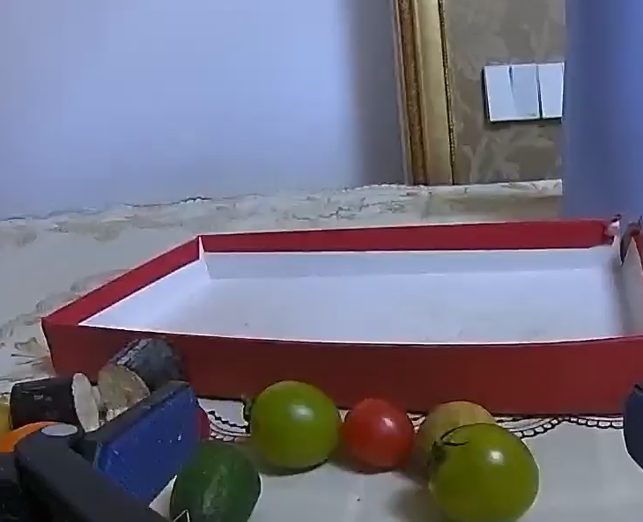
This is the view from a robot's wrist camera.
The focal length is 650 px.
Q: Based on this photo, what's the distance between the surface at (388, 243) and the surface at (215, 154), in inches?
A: roughly 29.1 in
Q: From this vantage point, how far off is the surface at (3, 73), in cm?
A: roughly 111.8 cm
